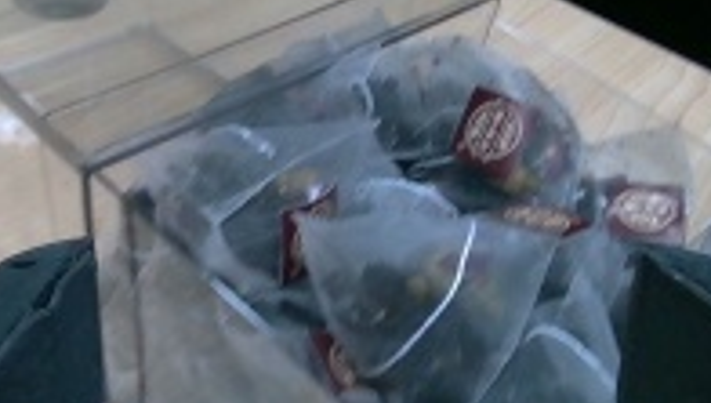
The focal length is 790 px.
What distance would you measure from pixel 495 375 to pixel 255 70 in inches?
3.95

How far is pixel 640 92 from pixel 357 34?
10.61 inches

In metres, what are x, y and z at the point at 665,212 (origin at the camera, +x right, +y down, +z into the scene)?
(0.085, 0.003, 0.226)

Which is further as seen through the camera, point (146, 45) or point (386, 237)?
point (146, 45)

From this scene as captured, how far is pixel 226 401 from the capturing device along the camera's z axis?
185mm

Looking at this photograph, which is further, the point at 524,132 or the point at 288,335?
the point at 524,132

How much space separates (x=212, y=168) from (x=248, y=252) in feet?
0.071

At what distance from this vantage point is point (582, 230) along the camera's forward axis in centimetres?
18.8

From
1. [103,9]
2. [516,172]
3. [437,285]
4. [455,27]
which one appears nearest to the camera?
[437,285]

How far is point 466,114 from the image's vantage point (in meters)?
0.223

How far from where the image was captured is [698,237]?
222 mm

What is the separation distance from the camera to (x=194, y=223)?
0.555 feet

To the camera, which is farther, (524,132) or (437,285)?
(524,132)

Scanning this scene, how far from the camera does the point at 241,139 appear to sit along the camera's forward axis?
0.179 meters

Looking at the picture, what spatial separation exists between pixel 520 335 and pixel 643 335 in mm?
67

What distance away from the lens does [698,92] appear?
464mm

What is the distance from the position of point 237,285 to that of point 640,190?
126mm

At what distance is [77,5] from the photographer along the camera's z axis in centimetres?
36.4

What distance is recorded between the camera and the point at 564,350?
0.534ft

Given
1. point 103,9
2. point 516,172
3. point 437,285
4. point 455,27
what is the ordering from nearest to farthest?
1. point 437,285
2. point 516,172
3. point 455,27
4. point 103,9

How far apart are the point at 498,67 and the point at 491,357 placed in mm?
93

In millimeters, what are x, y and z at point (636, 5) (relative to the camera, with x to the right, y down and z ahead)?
(279, -195, 830)

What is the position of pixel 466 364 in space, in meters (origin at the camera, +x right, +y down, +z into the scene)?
(0.022, 0.033, 0.161)
